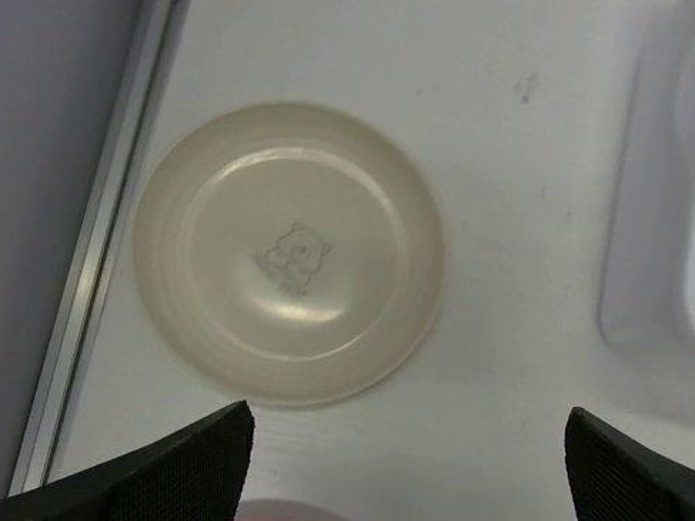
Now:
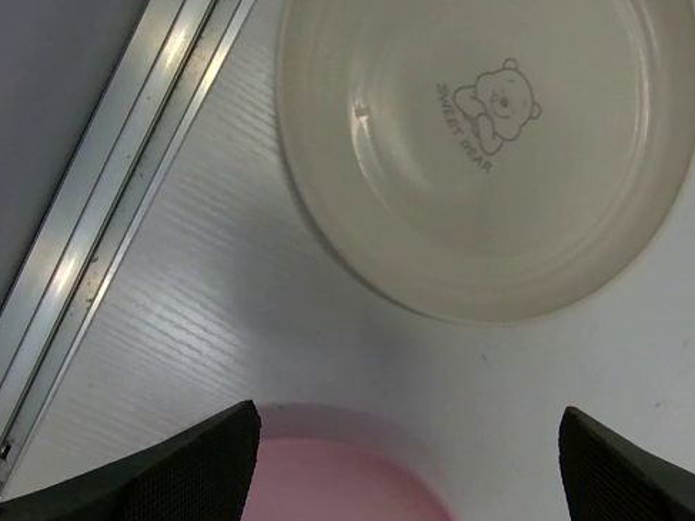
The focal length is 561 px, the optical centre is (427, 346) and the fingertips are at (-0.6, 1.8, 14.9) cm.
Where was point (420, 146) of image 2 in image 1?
[252, 297]
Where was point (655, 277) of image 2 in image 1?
[471, 327]
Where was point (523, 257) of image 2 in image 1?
[354, 344]
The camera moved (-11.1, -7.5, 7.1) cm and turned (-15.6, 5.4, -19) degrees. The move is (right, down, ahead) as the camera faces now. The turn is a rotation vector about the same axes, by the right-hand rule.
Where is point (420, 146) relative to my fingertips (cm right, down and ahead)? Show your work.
In image 1: (252, 297)
Lens distortion: small
With the camera's turn undone = (252, 297) rotated by (15.6, -5.4, 19) degrees = (232, 61)
Parallax in x = 232 − 420 = -188 px
Pixels from centre = 232 − 427 = -195 px
Depth = (focal length × move right − pixels from centre × move ahead) ÷ parallax = (561 × (-11.1) − (-195) × 7.1) ÷ (-188) = (-6227.1 − (-1384.5)) ÷ (-188) = -4842.6 ÷ (-188) = 25.8 cm
Right of the camera = (x − centre x) × depth ÷ focal length = (420 − 427) × 25.8 ÷ 561 = -0.3 cm
Down from the camera = (y − centre y) × depth ÷ focal length = (146 − 346) × 25.8 ÷ 561 = -9.2 cm
Offset = (right, down, depth) − fingertips = (-0.3, -9.2, 25.8) − (-0.6, 1.8, 14.9) = (0.3, -11.0, 10.9) cm
Between the fingers? no
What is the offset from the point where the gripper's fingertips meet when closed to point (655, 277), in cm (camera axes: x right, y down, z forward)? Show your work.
In image 1: (471, 327)
Lens distortion: small
With the camera's turn undone = (471, 327) rotated by (15.6, -5.4, 19) degrees = (449, 179)
Parallax in x = 449 − 655 = -206 px
Pixels from centre = 449 − 427 = 22 px
Depth = (focal length × move right − pixels from centre × move ahead) ÷ parallax = (561 × (-11.1) − 22 × 7.1) ÷ (-206) = (-6227.1 − 156.2) ÷ (-206) = -6383.3 ÷ (-206) = 31.0 cm
Right of the camera = (x − centre x) × depth ÷ focal length = (655 − 427) × 31.0 ÷ 561 = 12.6 cm
Down from the camera = (y − centre y) × depth ÷ focal length = (277 − 346) × 31.0 ÷ 561 = -3.8 cm
Offset = (right, down, depth) − fingertips = (12.6, -3.8, 31.0) − (-0.6, 1.8, 14.9) = (13.2, -5.6, 16.1) cm
Between the fingers? no
